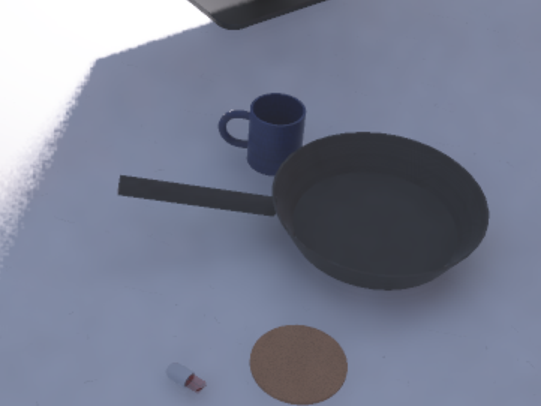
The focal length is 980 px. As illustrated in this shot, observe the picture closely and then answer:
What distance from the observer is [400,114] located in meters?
1.279

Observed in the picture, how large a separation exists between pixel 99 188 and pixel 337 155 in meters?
0.284

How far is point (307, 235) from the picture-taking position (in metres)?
1.090

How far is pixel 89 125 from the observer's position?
1.219 meters

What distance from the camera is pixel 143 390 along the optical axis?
923mm

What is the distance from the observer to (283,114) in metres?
1.183

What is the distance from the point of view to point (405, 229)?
3.634ft

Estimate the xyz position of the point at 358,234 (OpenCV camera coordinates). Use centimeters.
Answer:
(9.9, 3.5, 109.7)

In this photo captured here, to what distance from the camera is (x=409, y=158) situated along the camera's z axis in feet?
3.831

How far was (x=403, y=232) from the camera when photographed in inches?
43.46

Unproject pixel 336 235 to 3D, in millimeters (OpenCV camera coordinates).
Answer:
(73, 37, 1093)

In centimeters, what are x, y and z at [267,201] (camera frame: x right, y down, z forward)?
(-0.3, -0.2, 106.7)

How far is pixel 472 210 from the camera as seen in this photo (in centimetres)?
110.2
